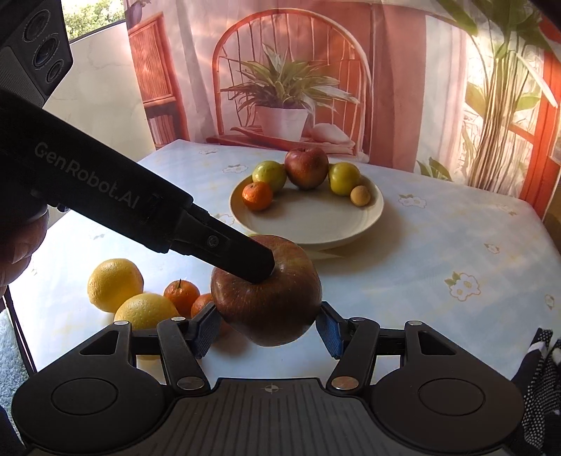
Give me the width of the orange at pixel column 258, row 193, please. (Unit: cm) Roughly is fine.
4 centimetres or so.
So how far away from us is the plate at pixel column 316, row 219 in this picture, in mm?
About 320 millimetres from the camera.
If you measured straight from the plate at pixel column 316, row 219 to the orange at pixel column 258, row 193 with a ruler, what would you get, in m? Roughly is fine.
Roughly 0.08 metres.
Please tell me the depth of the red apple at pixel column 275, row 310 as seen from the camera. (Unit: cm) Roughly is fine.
Its depth is about 11 centimetres.
